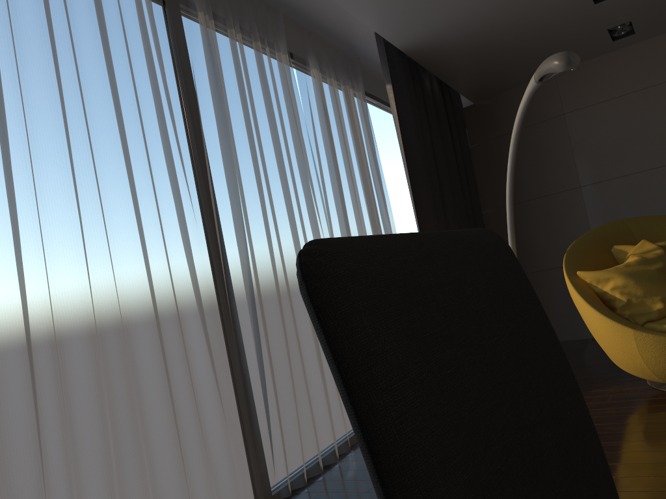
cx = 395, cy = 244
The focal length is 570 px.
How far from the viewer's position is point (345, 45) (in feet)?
14.0

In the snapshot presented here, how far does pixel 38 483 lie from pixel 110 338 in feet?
1.67

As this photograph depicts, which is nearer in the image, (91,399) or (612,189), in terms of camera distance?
(91,399)

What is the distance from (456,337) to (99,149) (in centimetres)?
215

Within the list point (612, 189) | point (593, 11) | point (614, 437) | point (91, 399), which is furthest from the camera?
point (612, 189)

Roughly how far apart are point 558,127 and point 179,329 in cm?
414

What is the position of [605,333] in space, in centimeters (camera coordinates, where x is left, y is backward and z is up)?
(-111, -303, -48)

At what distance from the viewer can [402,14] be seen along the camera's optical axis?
352 cm

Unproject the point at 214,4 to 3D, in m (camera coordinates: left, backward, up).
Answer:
(0.96, -3.03, 1.27)

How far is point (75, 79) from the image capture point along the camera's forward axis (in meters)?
2.08

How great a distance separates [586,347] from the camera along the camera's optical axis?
4937 millimetres

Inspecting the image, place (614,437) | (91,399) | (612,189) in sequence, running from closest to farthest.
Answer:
(91,399), (614,437), (612,189)

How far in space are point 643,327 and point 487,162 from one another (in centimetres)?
314

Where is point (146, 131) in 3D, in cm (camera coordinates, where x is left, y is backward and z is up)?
(104, -239, 47)

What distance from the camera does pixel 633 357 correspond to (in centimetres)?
295

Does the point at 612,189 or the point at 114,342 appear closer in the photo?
the point at 114,342

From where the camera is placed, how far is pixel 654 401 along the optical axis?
306 centimetres

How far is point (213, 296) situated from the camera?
2515 mm

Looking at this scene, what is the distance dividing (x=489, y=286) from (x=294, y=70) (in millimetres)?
3636

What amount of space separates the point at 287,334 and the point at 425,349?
8.95ft

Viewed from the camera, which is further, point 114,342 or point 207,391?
point 207,391

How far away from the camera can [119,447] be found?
1.96 m

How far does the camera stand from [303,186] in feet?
11.2
